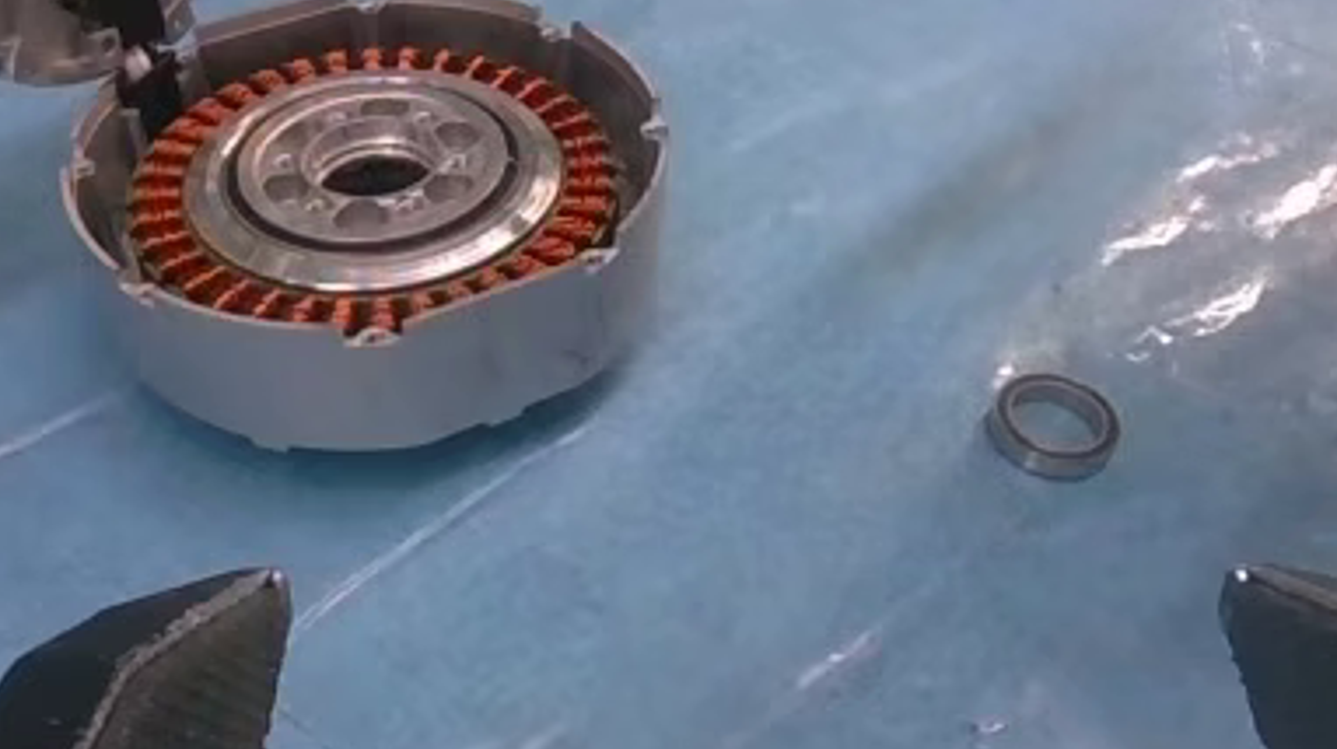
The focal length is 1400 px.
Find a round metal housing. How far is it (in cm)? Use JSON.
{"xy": [386, 246], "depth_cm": 20.6}
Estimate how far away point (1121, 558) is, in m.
0.193
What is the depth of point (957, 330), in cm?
22.4
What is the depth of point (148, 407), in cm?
21.3
